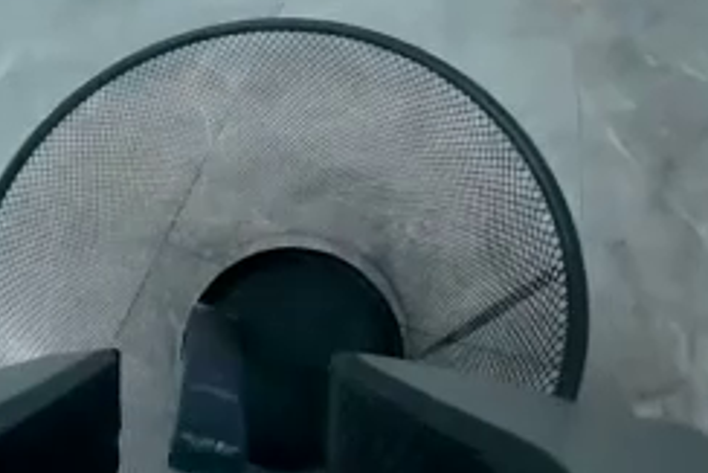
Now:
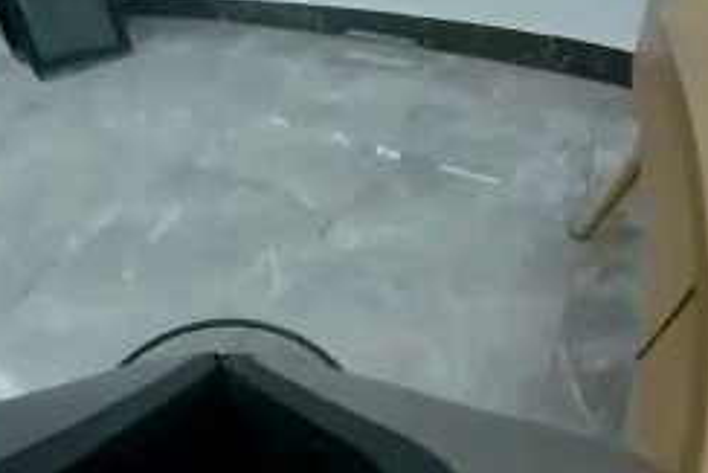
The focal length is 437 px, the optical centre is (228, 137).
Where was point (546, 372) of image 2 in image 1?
[574, 121]
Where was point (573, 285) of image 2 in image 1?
[572, 31]
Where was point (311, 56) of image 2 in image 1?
out of view
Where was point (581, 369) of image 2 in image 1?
[609, 112]
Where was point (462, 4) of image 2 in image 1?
out of view
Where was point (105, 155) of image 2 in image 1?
out of view
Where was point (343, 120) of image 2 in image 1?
out of view
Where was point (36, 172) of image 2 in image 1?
out of view
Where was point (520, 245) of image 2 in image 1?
out of view
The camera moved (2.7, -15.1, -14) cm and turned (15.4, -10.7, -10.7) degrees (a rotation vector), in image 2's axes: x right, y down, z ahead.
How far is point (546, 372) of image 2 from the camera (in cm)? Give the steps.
In image 1: (574, 121)
Lens distortion: too large to triangulate
Depth by eye: about 46.1 cm
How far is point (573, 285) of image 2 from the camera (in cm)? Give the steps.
In image 1: (572, 31)
Lens distortion: too large to triangulate
Depth by eye: about 54.2 cm
